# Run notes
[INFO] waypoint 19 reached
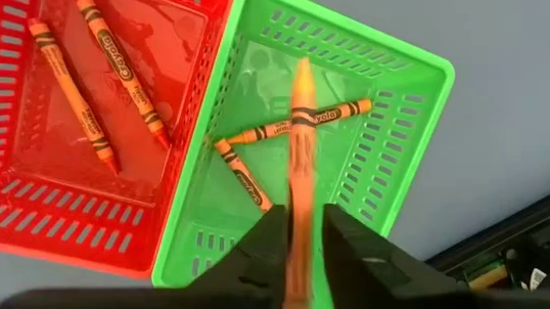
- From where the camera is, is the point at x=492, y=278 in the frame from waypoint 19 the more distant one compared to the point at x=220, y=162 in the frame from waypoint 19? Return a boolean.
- true
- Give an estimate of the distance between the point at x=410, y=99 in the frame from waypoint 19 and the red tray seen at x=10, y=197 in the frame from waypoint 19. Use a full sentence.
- A straight line from the point at x=410, y=99 in the frame from waypoint 19 to the red tray seen at x=10, y=197 in the frame from waypoint 19 would be 8.9 inches long.
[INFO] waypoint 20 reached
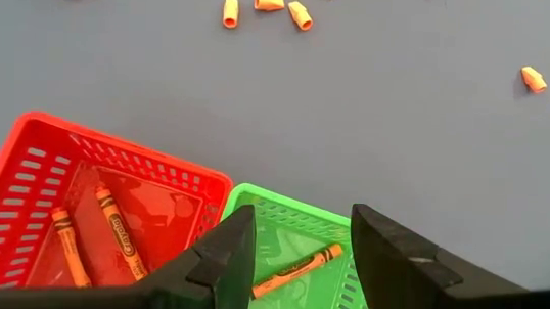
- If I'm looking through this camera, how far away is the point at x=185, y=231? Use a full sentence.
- The point at x=185, y=231 appears at a camera distance of 8.8 inches.
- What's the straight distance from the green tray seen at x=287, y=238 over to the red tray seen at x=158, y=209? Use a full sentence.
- Measured in 3D, the distance from the green tray seen at x=287, y=238 to the red tray seen at x=158, y=209 is 3.6 inches.
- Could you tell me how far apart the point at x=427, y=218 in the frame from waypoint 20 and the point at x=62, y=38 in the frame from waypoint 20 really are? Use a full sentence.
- The distance from the point at x=427, y=218 in the frame from waypoint 20 to the point at x=62, y=38 in the frame from waypoint 20 is 11.8 inches.
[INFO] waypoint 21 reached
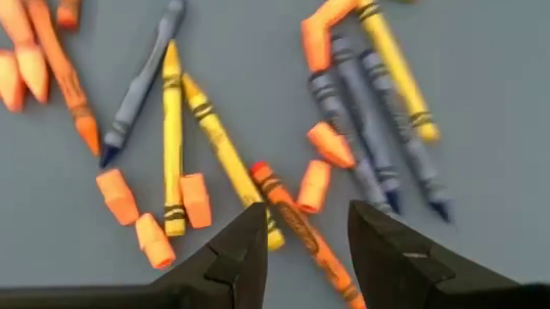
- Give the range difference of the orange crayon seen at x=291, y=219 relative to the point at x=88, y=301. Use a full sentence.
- The extra depth of the orange crayon seen at x=291, y=219 over the point at x=88, y=301 is 4.6 inches.
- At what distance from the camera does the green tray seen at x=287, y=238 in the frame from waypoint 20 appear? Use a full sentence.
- The green tray seen at x=287, y=238 in the frame from waypoint 20 appears at a camera distance of 9.3 inches.
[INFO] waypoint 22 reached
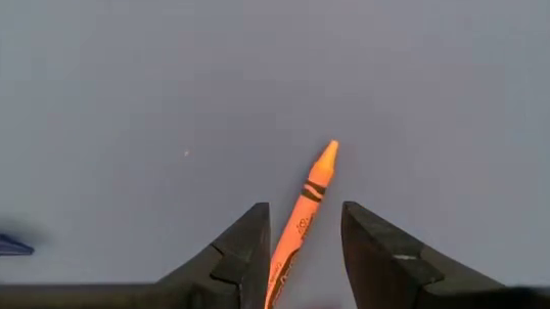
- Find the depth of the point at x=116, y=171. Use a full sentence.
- Looking through the camera, the point at x=116, y=171 is about 4.9 inches away.
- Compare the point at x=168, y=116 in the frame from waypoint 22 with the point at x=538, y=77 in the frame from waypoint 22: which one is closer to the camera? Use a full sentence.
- Out of the point at x=168, y=116 in the frame from waypoint 22 and the point at x=538, y=77 in the frame from waypoint 22, closest to the camera is the point at x=168, y=116 in the frame from waypoint 22.
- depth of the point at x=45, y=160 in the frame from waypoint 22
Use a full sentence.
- From the look of it, the point at x=45, y=160 in the frame from waypoint 22 is 4.8 inches from the camera.
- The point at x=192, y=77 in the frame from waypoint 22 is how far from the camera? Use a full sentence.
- In camera coordinates, the point at x=192, y=77 in the frame from waypoint 22 has a depth of 5.0 inches.
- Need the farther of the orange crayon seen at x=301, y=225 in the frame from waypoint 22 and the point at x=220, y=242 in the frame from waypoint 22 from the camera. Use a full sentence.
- Of the orange crayon seen at x=301, y=225 in the frame from waypoint 22 and the point at x=220, y=242 in the frame from waypoint 22, the more remote from the camera is the orange crayon seen at x=301, y=225 in the frame from waypoint 22.
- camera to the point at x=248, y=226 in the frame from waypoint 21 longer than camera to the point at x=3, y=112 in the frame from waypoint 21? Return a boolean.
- false
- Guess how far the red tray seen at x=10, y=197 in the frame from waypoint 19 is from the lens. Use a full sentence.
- Seen from the camera, the red tray seen at x=10, y=197 in the frame from waypoint 19 lies at a depth of 7.0 inches.
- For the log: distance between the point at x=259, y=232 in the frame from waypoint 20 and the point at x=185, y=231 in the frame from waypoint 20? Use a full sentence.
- In the real scene, the point at x=259, y=232 in the frame from waypoint 20 and the point at x=185, y=231 in the frame from waypoint 20 are separated by 2.0 inches, point to point.
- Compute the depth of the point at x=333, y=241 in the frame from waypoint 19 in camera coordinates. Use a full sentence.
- Seen from the camera, the point at x=333, y=241 in the frame from waypoint 19 lies at a depth of 3.4 inches.
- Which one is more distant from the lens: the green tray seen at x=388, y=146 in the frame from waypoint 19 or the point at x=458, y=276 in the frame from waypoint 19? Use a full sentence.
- Checking the green tray seen at x=388, y=146 in the frame from waypoint 19 against the point at x=458, y=276 in the frame from waypoint 19, the farther from the camera turns out to be the point at x=458, y=276 in the frame from waypoint 19.
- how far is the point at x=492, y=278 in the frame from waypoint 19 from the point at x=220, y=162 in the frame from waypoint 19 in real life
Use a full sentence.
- The straight-line distance between the point at x=220, y=162 in the frame from waypoint 19 and the point at x=492, y=278 in the frame from waypoint 19 is 8.9 inches.
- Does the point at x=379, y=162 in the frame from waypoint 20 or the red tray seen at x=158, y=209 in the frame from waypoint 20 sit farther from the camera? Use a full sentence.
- In terms of distance to the camera, between the point at x=379, y=162 in the frame from waypoint 20 and the red tray seen at x=158, y=209 in the frame from waypoint 20 the larger belongs to the point at x=379, y=162 in the frame from waypoint 20.
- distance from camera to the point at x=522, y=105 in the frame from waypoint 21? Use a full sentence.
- The point at x=522, y=105 in the frame from waypoint 21 appears at a camera distance of 6.8 inches.
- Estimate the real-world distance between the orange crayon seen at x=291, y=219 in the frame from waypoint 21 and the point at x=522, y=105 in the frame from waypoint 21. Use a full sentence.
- The 3D distance between the orange crayon seen at x=291, y=219 in the frame from waypoint 21 and the point at x=522, y=105 in the frame from waypoint 21 comes to 5.4 inches.
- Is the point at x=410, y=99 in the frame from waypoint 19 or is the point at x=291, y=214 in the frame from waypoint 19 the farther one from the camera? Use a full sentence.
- Checking the point at x=410, y=99 in the frame from waypoint 19 against the point at x=291, y=214 in the frame from waypoint 19, the farther from the camera turns out to be the point at x=410, y=99 in the frame from waypoint 19.
